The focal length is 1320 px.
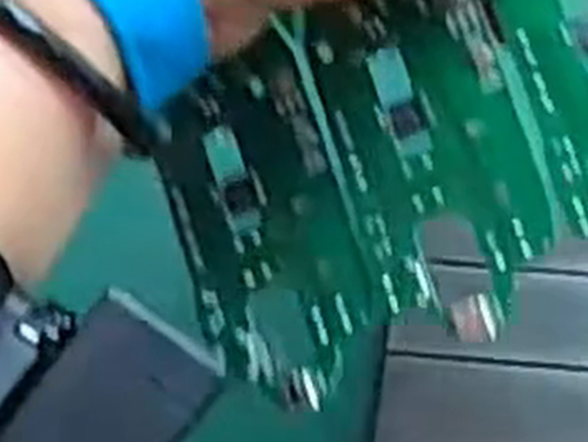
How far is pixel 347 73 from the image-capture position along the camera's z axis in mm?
321

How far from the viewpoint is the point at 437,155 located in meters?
0.308

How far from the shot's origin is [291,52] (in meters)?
0.328

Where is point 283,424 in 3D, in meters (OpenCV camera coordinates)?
(-0.003, 0.058, 0.378)

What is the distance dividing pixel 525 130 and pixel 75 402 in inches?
4.56

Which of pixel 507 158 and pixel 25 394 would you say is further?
pixel 507 158

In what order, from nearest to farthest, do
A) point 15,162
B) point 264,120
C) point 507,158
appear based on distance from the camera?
1. point 15,162
2. point 507,158
3. point 264,120

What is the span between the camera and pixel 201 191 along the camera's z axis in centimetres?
33.6

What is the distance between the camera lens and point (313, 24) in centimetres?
32.6

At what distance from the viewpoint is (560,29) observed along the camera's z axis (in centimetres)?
29.9

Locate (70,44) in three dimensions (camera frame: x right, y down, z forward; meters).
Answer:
(-0.043, -0.034, 0.261)

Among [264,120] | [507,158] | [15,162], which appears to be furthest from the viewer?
[264,120]

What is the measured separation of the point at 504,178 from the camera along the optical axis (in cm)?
30.0

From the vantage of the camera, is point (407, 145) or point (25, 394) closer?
point (25, 394)

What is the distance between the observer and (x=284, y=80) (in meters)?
0.328

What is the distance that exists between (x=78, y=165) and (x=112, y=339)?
36 millimetres

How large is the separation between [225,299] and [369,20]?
77mm

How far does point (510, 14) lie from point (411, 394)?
0.116m

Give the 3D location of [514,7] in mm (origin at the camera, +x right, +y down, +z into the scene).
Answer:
(51, -50, 305)

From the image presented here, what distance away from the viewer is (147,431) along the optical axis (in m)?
0.267

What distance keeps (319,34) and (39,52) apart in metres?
0.087

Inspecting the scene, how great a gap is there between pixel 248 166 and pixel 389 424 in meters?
0.086

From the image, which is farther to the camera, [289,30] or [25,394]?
[289,30]
